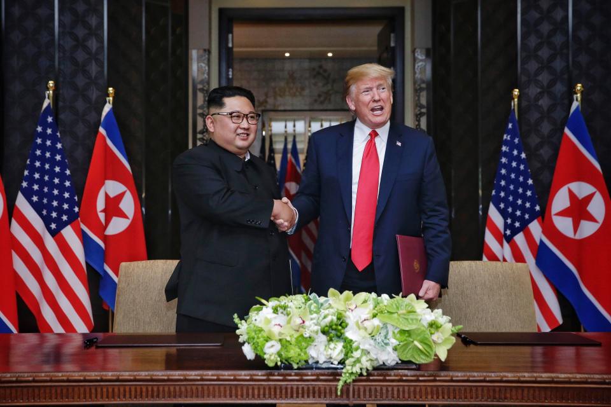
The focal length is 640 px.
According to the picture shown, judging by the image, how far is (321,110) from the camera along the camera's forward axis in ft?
30.2

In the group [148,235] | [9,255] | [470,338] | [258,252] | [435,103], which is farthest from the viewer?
[435,103]

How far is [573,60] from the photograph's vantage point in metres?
3.63

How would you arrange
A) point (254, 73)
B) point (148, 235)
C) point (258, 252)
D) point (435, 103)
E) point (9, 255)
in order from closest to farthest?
1. point (258, 252)
2. point (9, 255)
3. point (148, 235)
4. point (435, 103)
5. point (254, 73)

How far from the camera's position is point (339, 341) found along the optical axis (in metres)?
1.28

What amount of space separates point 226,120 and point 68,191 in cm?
167

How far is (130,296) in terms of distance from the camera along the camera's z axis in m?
2.20

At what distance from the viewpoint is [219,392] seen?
1.32m

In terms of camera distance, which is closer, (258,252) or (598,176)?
(258,252)

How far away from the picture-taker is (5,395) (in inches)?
51.6

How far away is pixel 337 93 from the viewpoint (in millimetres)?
9250

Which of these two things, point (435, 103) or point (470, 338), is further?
point (435, 103)

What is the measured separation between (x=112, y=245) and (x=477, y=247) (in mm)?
2239

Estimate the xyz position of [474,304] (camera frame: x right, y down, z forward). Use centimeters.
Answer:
(59, 35, 223)

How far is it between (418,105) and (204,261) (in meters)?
3.46

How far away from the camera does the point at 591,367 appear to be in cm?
137

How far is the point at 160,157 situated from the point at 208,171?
7.75 feet

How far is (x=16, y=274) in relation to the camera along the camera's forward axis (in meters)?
3.32

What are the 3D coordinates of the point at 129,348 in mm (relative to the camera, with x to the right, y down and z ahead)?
(-433, 358, 1581)

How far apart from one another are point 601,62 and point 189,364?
10.2 ft

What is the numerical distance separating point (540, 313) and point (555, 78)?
4.38 feet

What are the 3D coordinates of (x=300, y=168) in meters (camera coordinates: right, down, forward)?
(-0.06, -0.36, 6.61)

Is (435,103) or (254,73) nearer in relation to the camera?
(435,103)
